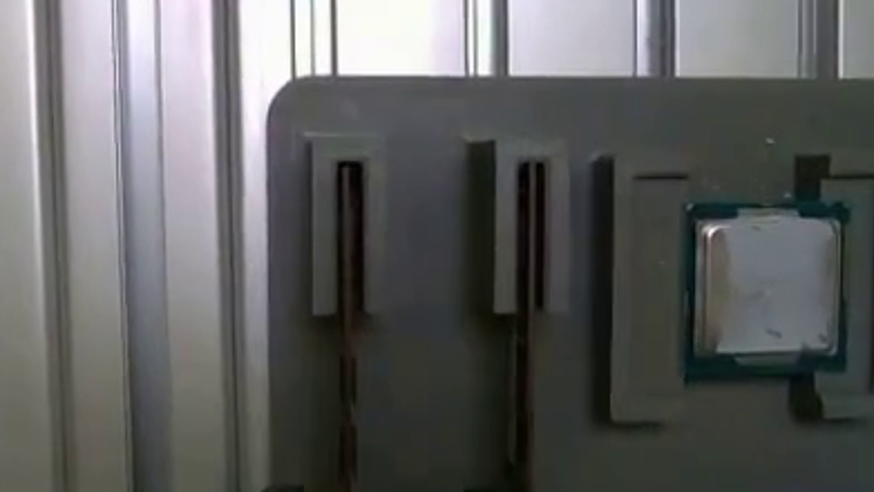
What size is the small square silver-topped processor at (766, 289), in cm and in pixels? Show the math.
True size ≈ 3.3 cm
Opposite edges: (766, 209), (766, 361)
Size in the image = 361 − 209 = 152 px
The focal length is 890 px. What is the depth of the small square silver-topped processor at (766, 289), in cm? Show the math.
Distance from the camera = focal length × true size ÷ size in the image = 890 × 3.3 ÷ 152 = 19.3 cm
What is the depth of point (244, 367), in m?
0.203
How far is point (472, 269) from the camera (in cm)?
19.4
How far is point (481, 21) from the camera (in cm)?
20.1
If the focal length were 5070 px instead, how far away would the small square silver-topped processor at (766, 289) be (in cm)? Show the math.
Distance from the camera = focal length × true size ÷ size in the image = 5070 × 3.3 ÷ 152 = 110.1 cm
